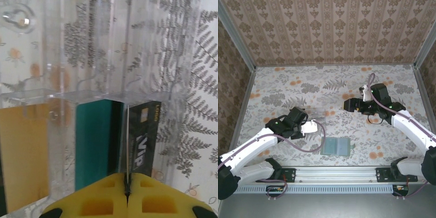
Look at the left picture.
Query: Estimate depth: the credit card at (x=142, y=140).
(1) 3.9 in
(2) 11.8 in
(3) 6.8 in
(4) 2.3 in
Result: 3
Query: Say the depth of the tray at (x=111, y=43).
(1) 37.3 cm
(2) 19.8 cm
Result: 2
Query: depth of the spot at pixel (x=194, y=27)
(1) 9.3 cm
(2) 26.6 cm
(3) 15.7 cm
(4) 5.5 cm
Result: 3
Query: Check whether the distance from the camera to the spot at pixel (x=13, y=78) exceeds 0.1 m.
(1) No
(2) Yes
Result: 2
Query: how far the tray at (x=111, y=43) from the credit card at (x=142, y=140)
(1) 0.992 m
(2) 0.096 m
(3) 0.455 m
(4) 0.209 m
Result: 2
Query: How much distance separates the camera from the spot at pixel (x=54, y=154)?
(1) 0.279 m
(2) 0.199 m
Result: 1
